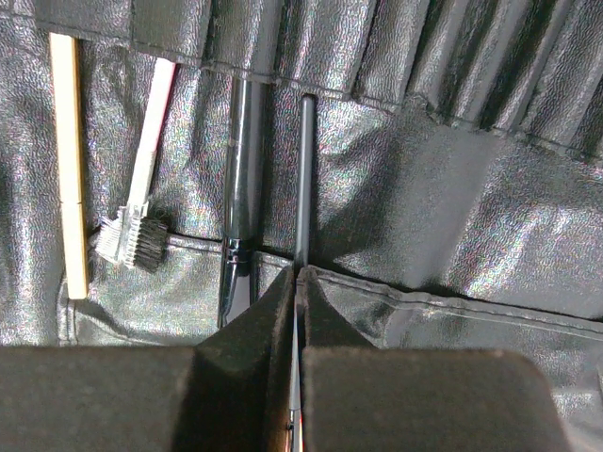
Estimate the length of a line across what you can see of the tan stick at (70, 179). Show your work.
Actual span ≈ 9.3 cm
Opposite edges: (62, 35), (77, 298)
Span in pixels = √((77 − 62)² + (298 − 35)²) = 263 px
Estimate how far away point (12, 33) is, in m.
0.122
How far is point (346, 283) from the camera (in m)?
0.151
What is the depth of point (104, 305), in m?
0.162
